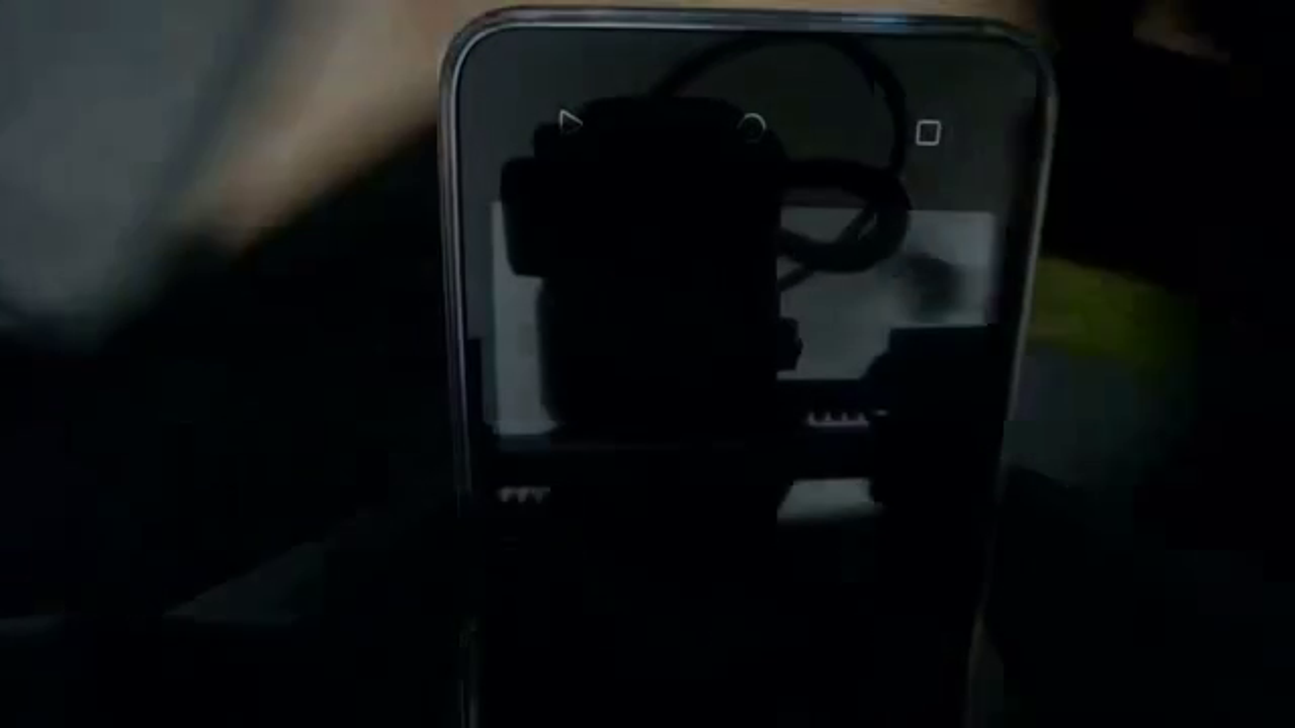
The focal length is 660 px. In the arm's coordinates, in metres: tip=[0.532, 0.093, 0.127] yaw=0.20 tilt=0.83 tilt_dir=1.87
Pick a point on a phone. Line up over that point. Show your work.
Phone: pixel (749, 405)
Going straight down, the gripper lands at: (714, 478)
Offset right in the image ≈ 0.005 m
Offset up in the image ≈ 0.001 m
Image right, in the arm's axes = (cos(yaw), sin(yaw)) = (cos(0.20), sin(0.20)) = (0.980, 0.199)
Image up, in the arm's axes = (-sin(yaw), cos(yaw)) = (-0.199, 0.980)
Move = offset right × image right + offset up × image up = 0.005 × (0.980, 0.199) + 0.001 × (-0.199, 0.980) = (0.005, 0.002) m
New position = tip + move = (0.532, 0.093) + (0.005, 0.002) = (0.537, 0.095) m
Length of the move = √(0.005² + 0.002²) = 0.005 m
Lined up already (within 0.02 m)? 0.005 < 0.02, so yes
